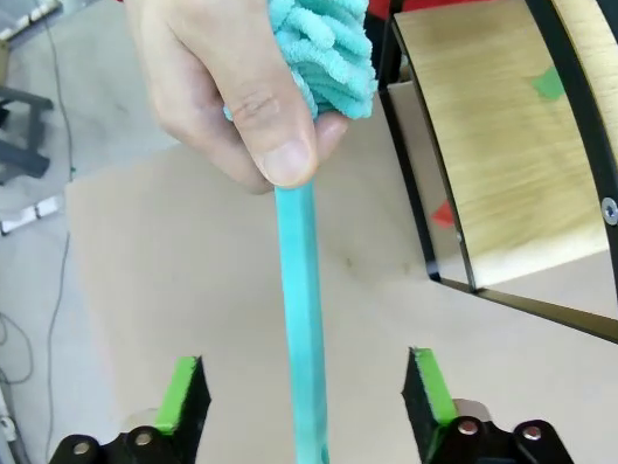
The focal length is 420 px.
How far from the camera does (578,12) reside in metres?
0.086

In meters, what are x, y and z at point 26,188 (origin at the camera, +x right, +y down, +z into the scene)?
(-1.171, -0.188, 1.486)

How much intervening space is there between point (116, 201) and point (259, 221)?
0.176m

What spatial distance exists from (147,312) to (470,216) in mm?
354

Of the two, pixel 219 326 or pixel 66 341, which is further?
pixel 66 341

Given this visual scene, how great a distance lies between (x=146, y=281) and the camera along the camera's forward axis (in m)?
0.449

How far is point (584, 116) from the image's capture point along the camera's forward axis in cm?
9.5

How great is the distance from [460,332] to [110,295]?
0.391m

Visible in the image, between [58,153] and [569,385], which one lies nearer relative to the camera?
[569,385]

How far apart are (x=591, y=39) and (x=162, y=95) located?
0.421 ft

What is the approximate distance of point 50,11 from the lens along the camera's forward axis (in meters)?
1.551

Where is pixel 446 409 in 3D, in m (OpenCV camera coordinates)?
(0.038, 0.048, 0.104)

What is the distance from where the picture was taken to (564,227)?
25.3 cm

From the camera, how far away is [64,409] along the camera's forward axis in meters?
1.375

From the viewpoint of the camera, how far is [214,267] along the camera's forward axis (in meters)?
0.442

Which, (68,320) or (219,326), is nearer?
(219,326)

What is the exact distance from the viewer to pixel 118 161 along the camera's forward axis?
1434mm

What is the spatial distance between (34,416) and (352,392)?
1.645 meters

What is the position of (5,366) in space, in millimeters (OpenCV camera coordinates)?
(-1301, 573, 1427)

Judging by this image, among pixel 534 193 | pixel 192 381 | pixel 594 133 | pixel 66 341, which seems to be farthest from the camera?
pixel 66 341

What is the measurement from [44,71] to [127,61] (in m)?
0.461

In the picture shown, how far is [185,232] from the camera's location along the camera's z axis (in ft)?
1.468

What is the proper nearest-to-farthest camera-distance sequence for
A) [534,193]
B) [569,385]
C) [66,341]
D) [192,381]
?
1. [192,381]
2. [534,193]
3. [569,385]
4. [66,341]
